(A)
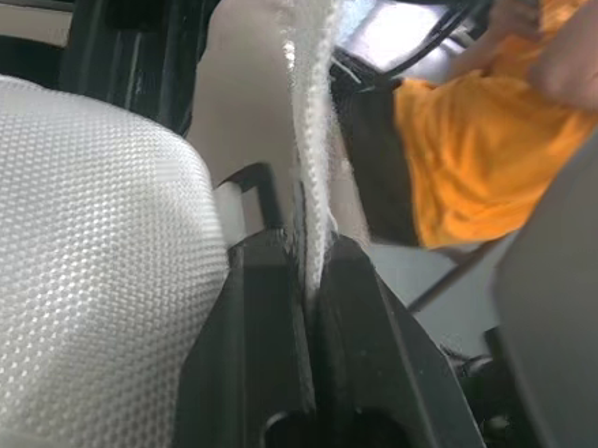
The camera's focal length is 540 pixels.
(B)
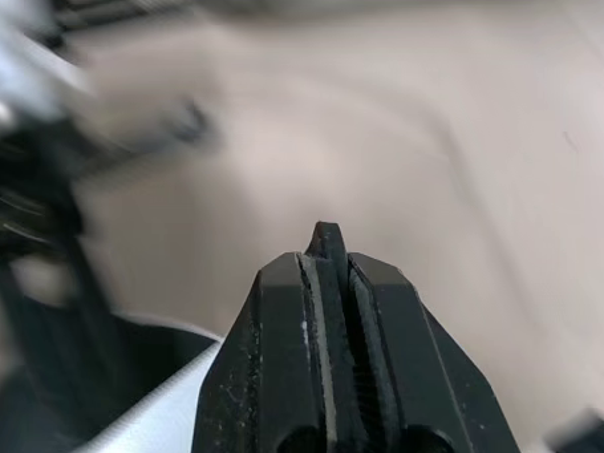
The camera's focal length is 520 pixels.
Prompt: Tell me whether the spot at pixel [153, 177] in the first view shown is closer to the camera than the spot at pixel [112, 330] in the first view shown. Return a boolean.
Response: False

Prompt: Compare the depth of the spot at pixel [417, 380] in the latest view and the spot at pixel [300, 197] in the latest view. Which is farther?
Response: spot at pixel [300, 197] in the latest view

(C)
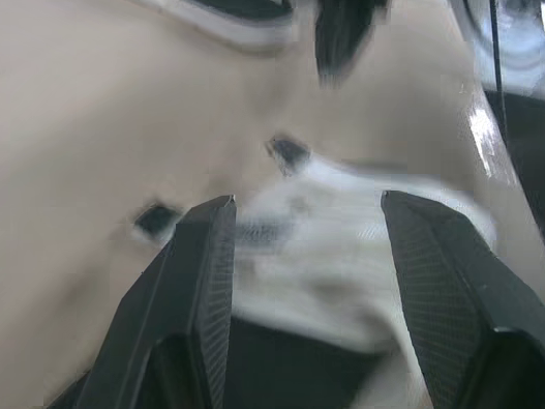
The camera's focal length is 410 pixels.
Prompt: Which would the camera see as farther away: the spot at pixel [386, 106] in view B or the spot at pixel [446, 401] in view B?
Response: spot at pixel [386, 106] in view B

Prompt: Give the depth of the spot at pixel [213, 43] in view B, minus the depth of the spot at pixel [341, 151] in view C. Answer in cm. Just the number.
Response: -6.5

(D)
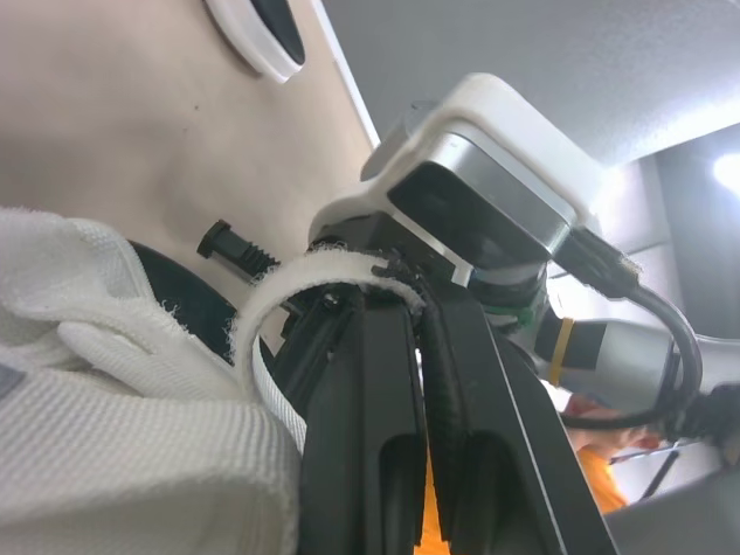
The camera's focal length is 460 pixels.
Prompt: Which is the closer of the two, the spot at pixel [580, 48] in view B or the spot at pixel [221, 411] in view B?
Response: spot at pixel [221, 411] in view B

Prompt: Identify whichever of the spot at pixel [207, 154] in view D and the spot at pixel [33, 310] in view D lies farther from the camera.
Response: spot at pixel [207, 154] in view D

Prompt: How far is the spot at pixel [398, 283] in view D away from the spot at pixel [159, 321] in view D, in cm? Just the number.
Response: 5.6

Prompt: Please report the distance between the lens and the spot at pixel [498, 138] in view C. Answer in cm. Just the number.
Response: 34.2

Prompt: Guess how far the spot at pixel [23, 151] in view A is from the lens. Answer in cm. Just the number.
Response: 9.0

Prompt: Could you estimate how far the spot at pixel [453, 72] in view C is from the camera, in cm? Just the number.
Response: 42.1

